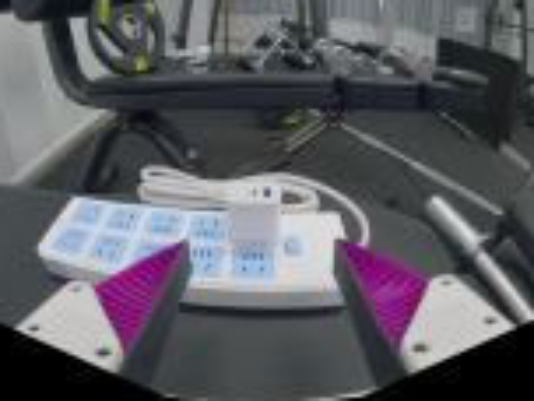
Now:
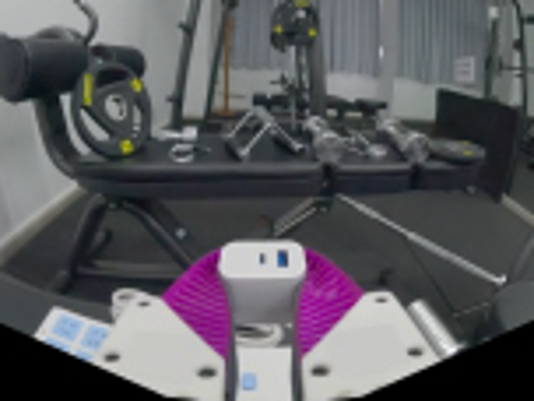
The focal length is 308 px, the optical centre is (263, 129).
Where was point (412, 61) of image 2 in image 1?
[413, 12]
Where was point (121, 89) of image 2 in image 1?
[135, 10]
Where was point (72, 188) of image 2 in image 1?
[77, 129]
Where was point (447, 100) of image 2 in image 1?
[448, 47]
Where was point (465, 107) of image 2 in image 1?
[466, 54]
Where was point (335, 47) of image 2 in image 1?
out of view
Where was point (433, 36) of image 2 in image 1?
out of view
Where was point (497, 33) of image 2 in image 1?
out of view
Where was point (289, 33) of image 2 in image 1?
out of view
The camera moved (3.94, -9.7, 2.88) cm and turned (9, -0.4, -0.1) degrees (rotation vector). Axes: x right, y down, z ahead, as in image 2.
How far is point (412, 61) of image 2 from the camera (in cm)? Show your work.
In image 1: (413, 12)
Lens distortion: too large to triangulate
Depth by eye ≈ 433.3 cm
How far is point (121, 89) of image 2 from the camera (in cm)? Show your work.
In image 1: (135, 10)
Lens distortion: too large to triangulate
Depth by eye ≈ 75.4 cm
